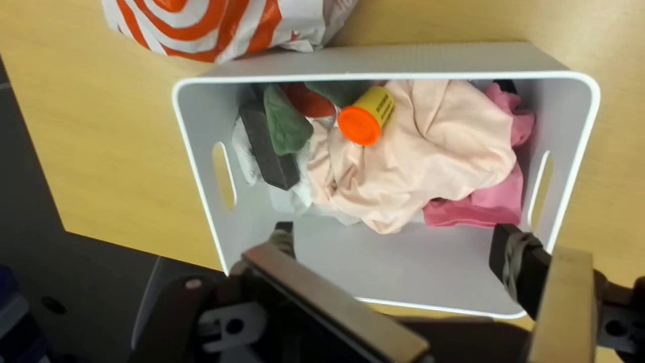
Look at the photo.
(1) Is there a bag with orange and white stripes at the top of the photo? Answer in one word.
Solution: Yes
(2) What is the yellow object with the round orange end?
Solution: A small container with an orange lid
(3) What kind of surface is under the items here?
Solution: They are on a light, yellowish-brown surface that looks like wood.
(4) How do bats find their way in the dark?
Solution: Many bats make high-pitched calls and listen for the echoes that bounce back.
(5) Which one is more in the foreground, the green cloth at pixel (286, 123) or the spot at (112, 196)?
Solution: The green cloth at pixel (286, 123).
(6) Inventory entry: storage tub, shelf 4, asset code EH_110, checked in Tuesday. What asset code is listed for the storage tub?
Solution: EH_110
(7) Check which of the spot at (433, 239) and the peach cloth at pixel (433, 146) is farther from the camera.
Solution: The spot at (433, 239).
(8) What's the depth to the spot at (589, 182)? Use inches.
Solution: ~18.9 in.
